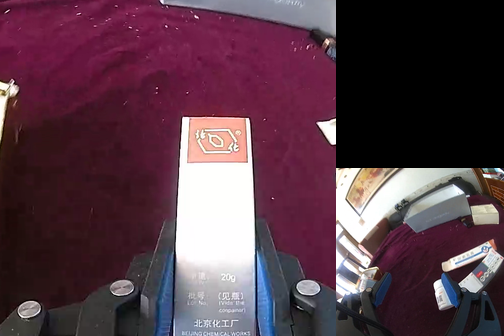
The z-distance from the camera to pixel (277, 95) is 28.9 centimetres.
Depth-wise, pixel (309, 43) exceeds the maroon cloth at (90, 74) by 9.8 centimetres.
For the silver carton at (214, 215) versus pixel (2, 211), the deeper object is pixel (2, 211).
